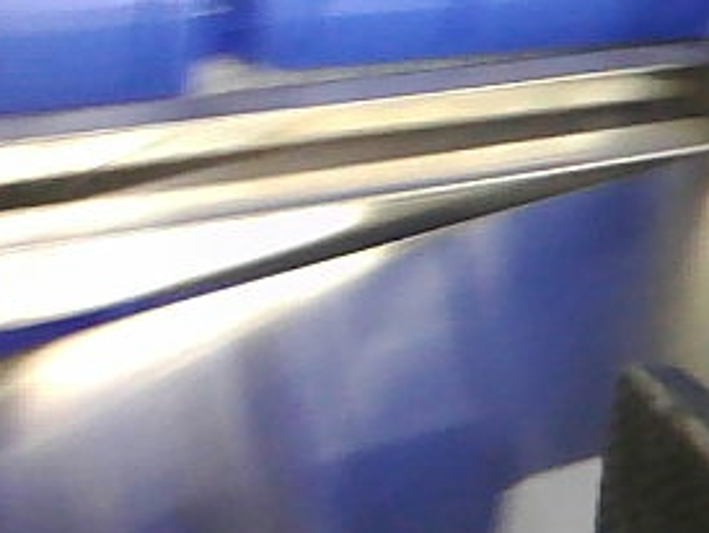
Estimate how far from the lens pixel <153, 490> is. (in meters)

0.523 m.

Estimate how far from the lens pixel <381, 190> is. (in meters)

0.662 m.

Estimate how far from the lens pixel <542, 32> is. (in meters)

0.748 m.

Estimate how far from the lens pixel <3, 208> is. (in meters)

0.596 m.

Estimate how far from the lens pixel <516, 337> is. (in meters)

0.608 m.

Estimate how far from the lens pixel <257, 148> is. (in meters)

0.647 m.

